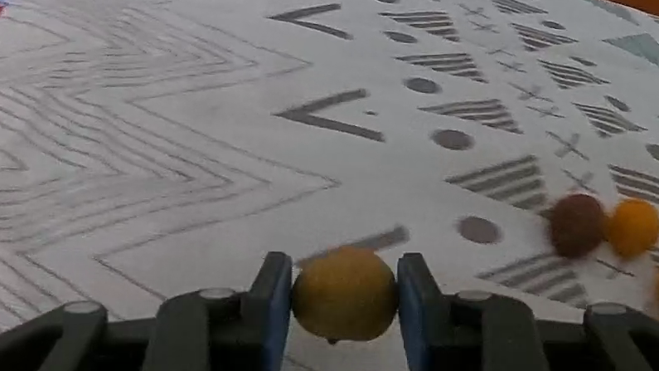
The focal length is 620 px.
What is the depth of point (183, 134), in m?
0.23
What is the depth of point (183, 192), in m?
0.21
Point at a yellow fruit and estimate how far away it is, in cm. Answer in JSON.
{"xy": [342, 295], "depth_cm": 13.2}
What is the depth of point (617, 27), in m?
0.44
